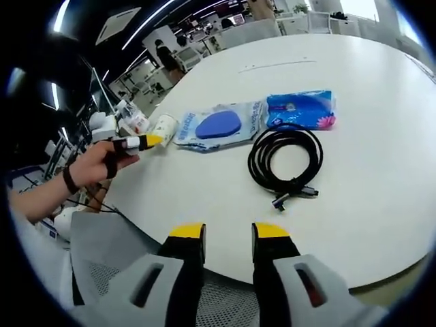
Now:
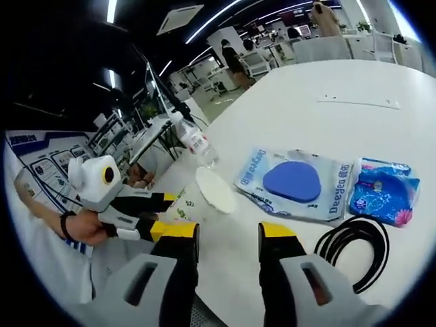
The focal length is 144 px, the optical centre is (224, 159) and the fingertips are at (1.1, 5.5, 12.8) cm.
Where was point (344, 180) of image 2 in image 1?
[257, 109]
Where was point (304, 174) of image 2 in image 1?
[226, 117]
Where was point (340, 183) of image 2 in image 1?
[255, 112]
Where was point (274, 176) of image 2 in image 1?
[203, 126]
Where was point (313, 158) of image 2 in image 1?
[232, 106]
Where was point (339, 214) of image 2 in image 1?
[257, 130]
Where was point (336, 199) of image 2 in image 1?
[253, 122]
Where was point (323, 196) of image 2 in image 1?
[243, 126]
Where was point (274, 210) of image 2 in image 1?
[206, 148]
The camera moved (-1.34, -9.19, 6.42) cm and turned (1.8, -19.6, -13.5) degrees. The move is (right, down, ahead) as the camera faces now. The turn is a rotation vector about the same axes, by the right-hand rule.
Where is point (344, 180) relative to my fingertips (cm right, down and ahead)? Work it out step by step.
Same point in image 1: (257, 109)
Lens distortion: too large to triangulate
Depth by eye ≈ 15.7 cm
Right of the camera ≈ 17.9 cm
Down from the camera ≈ 3.1 cm
Offset = (right, down, depth) − fingertips = (17.9, 3.1, 15.7) − (1.1, 5.5, 12.8) = (16.8, -2.4, 2.9) cm
Between the fingers? no
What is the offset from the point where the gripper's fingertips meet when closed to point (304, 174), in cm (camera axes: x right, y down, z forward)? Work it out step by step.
Same point in image 1: (226, 117)
Lens distortion: too large to triangulate
Depth by eye ≈ 21.8 cm
Right of the camera ≈ 13.8 cm
Down from the camera ≈ 2.6 cm
Offset = (right, down, depth) − fingertips = (13.8, 2.6, 21.8) − (1.1, 5.5, 12.8) = (12.7, -2.9, 9.0) cm
Between the fingers? no
